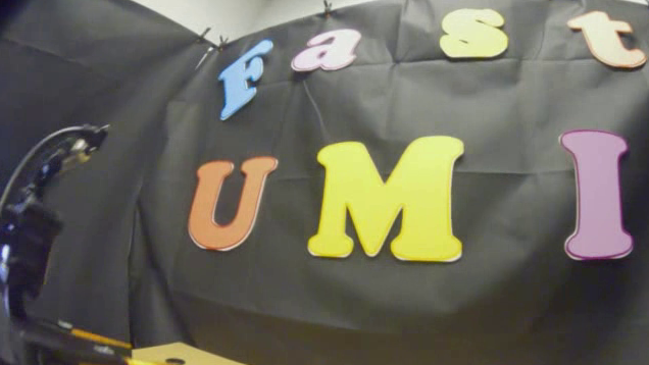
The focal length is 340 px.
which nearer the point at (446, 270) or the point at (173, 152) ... point at (446, 270)
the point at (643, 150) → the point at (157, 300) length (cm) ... 152
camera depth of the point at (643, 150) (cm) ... 45
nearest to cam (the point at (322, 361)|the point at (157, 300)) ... point at (322, 361)
